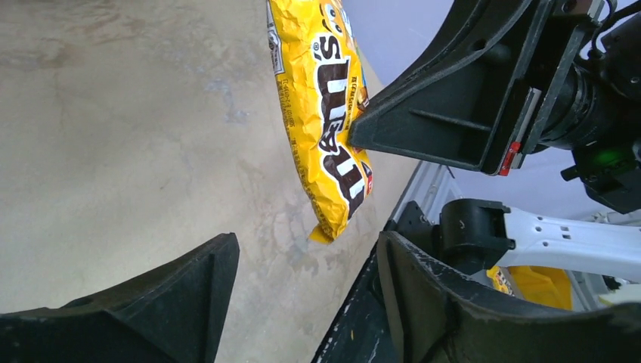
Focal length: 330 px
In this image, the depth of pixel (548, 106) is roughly 17.0 centimetres.
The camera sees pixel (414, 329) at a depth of 9.1 centimetres.
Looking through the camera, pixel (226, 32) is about 38.6 centimetres away.
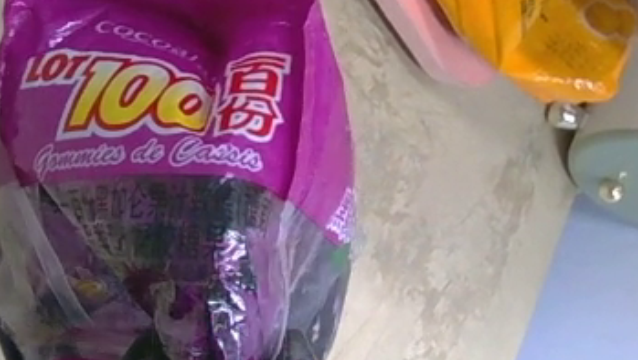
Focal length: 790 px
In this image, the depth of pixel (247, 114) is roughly 12.6 centimetres.
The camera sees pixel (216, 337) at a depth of 11.6 centimetres.
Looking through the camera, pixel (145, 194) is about 12.2 centimetres away.
